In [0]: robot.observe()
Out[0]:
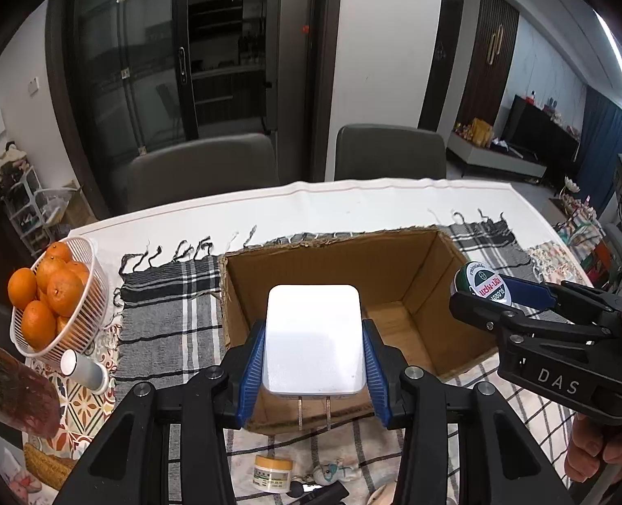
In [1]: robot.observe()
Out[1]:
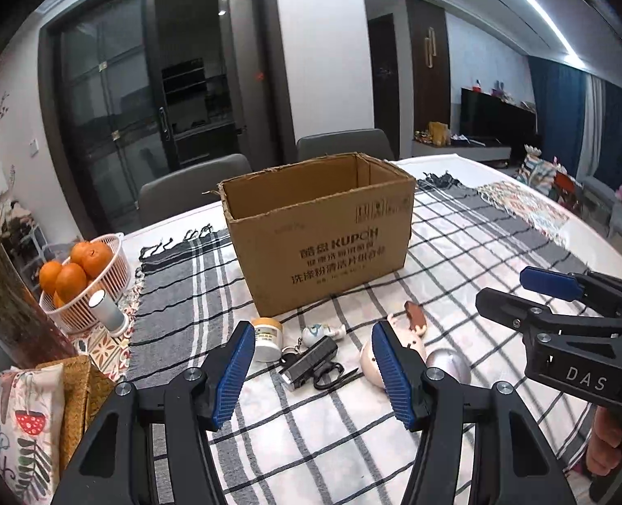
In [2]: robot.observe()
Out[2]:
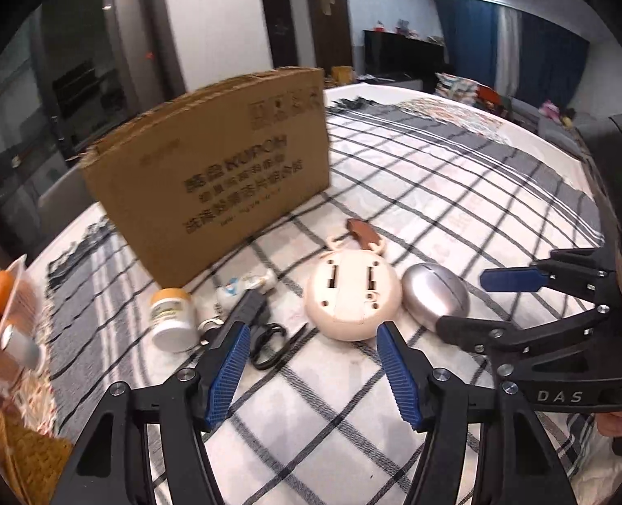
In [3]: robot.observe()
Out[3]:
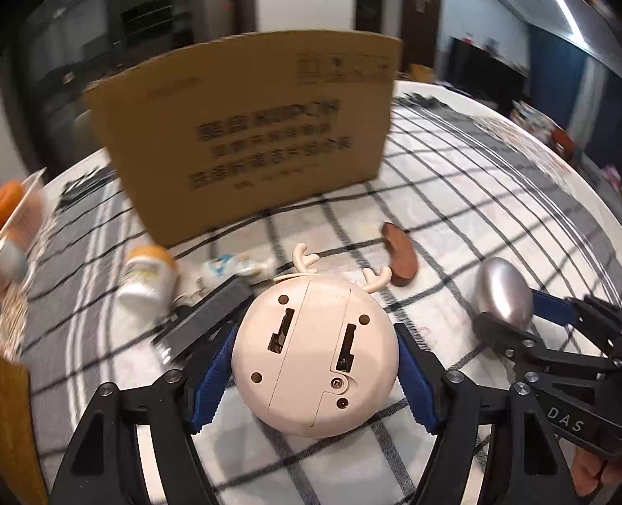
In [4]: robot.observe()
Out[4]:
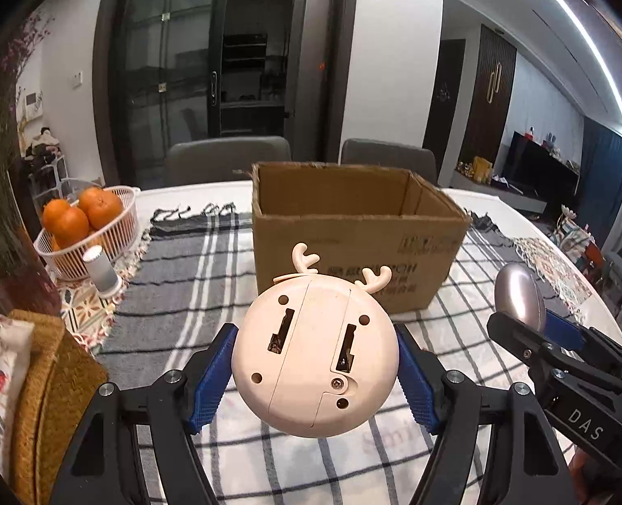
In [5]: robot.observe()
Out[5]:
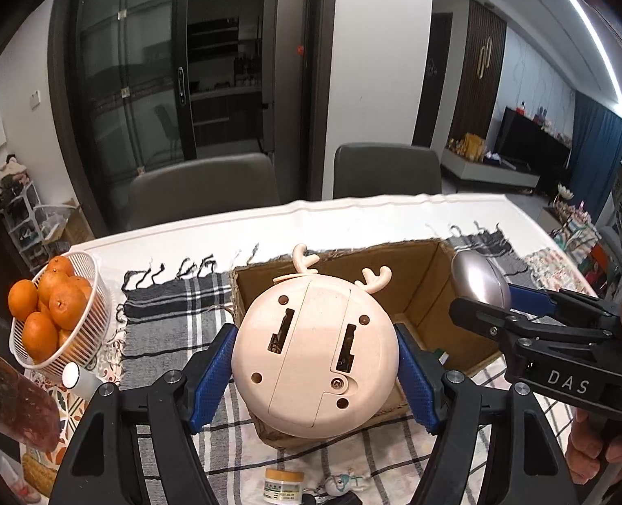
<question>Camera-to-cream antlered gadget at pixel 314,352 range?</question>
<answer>~8.8 cm</answer>
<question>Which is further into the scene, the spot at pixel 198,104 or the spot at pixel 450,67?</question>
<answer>the spot at pixel 198,104</answer>
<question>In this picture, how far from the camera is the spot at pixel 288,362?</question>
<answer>~8.7 cm</answer>
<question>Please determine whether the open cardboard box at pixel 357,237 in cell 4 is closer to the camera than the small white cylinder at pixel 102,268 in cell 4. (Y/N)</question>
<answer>Y</answer>
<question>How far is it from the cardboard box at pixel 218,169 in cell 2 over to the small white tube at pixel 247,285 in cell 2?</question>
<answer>~9.8 cm</answer>
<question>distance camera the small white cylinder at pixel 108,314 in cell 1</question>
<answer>~29.3 cm</answer>
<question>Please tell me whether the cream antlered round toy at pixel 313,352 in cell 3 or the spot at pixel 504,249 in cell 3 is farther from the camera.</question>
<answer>the spot at pixel 504,249 in cell 3</answer>
